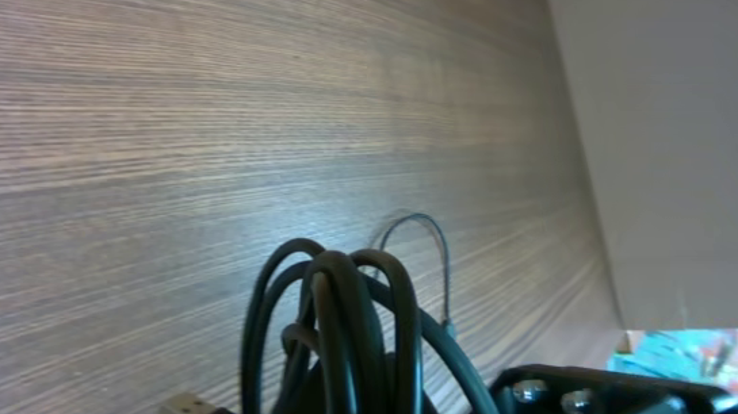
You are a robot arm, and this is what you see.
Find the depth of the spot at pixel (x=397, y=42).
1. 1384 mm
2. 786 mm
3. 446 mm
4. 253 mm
3. 446 mm
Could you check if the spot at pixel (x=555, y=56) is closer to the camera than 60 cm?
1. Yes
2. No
2. No
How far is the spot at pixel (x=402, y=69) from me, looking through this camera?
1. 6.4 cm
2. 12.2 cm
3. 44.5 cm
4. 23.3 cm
3. 44.5 cm
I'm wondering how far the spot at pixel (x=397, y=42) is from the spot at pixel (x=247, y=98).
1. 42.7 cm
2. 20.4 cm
2. 20.4 cm
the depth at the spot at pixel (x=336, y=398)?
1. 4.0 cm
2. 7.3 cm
2. 7.3 cm
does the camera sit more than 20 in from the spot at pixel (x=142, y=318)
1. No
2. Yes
1. No
